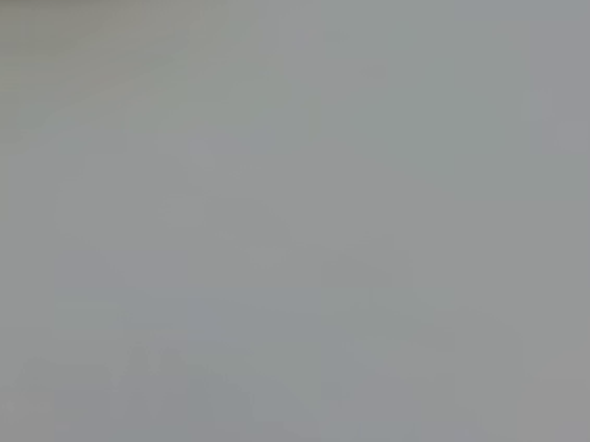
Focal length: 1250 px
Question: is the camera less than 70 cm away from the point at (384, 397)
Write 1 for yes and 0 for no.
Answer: 1

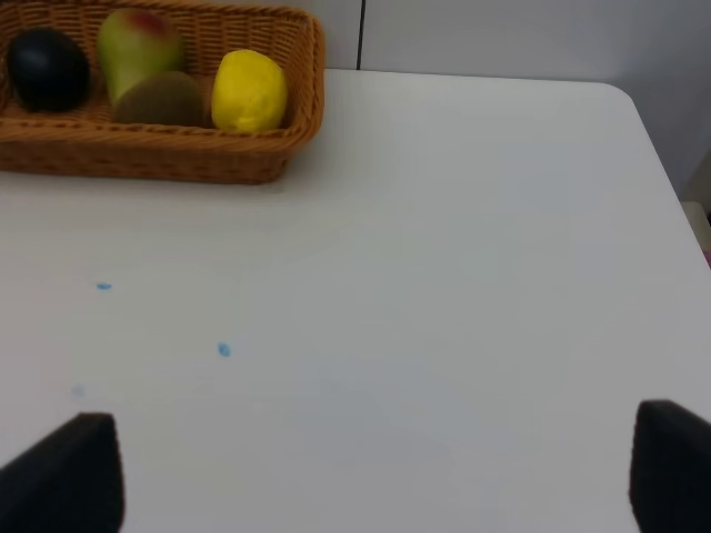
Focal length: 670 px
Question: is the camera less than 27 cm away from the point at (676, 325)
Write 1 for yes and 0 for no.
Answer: 0

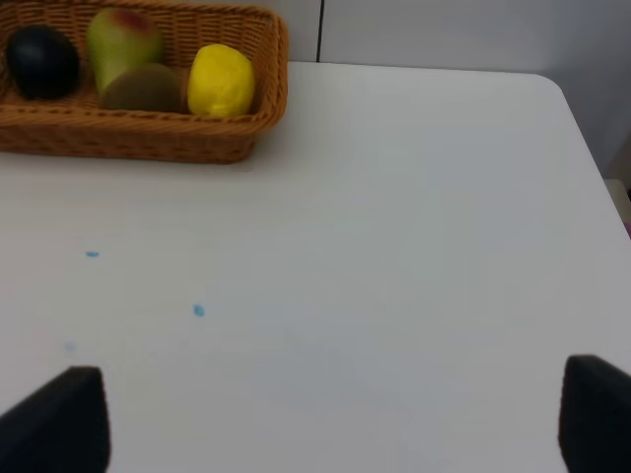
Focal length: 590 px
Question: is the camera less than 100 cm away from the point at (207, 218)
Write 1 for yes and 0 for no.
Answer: 1

